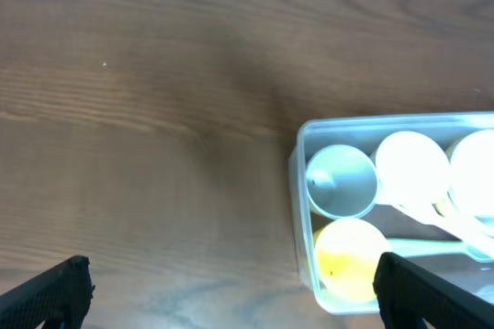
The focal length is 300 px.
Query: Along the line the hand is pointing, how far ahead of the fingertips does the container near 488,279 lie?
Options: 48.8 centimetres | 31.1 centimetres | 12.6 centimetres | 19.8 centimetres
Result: 19.8 centimetres
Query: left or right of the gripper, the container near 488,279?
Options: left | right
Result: right
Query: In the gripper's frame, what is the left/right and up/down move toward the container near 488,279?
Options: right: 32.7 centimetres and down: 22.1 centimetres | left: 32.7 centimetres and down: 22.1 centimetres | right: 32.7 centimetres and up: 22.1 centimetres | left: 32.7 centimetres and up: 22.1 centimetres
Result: right: 32.7 centimetres and down: 22.1 centimetres
